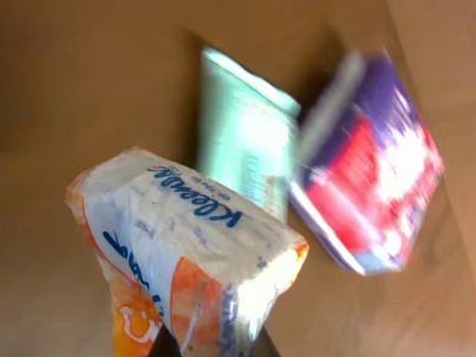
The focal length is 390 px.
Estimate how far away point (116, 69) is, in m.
0.224
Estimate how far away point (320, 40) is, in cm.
33.1
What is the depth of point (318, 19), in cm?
32.9
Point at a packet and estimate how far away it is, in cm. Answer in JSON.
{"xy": [370, 167], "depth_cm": 26.9}
